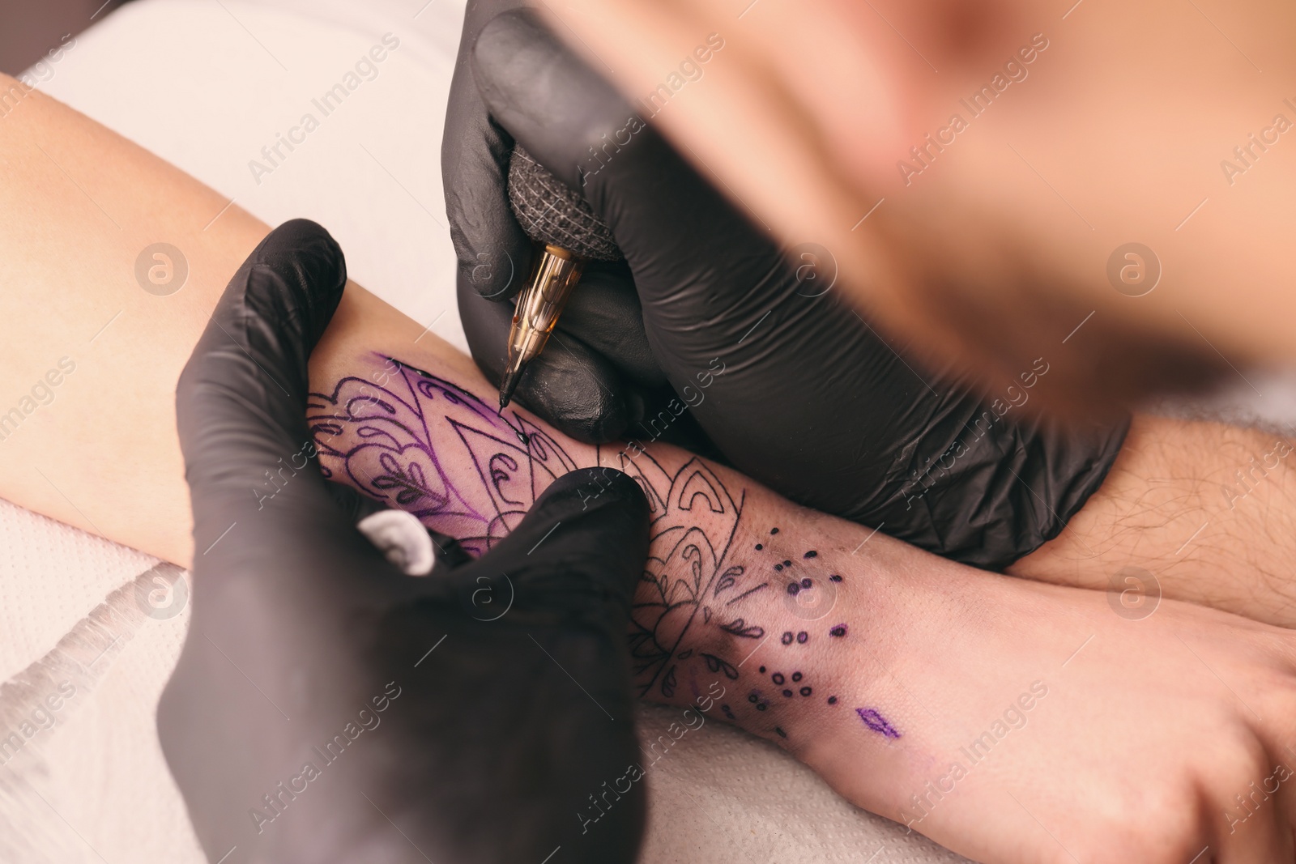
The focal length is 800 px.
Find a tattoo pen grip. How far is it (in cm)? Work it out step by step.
Location: (551, 258)
Edge pixels: (505, 406), (559, 180)
Apparent size = √((559 - 505)² + (406 - 180)²) = 232 px
Real size ≈ 4.9 cm
Depth = focal length × real size / apparent size = 800 × 4.9 / 232 = 16.9 cm
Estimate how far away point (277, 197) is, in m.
0.26
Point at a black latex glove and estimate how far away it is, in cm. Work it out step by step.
Location: (775, 337)
Edge pixels: (475, 78), (1040, 544)
Apparent size = √((1040 - 475)² + (544 - 78)²) = 732 px
Real size ≈ 16.6 cm
Depth = focal length × real size / apparent size = 800 × 16.6 / 732 = 18.1 cm
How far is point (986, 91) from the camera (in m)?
0.19
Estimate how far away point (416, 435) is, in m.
0.18
